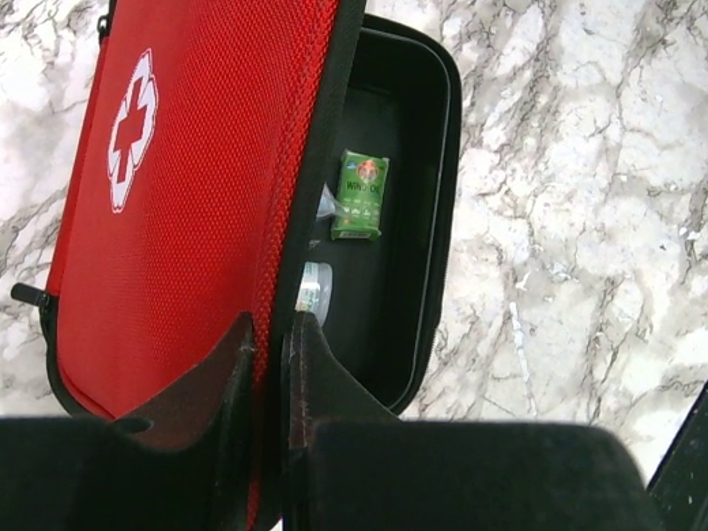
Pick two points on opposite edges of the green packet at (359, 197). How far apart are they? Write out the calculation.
True span ≈ 6.0 cm
Opposite edges: (355, 237), (364, 156)
Apparent span = √((364 - 355)² + (237 - 156)²) = 81 px
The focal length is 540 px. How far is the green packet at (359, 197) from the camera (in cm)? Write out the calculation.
Distance = focal length · true span / apparent span = 540 · 6.0 / 81 = 40.0 cm
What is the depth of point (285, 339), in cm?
12.2
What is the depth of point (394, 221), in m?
0.40
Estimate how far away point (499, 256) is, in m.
0.43
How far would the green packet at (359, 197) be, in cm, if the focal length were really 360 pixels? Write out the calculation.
Distance = focal length · true span / apparent span = 360 · 6.0 / 81 = 26.7 cm
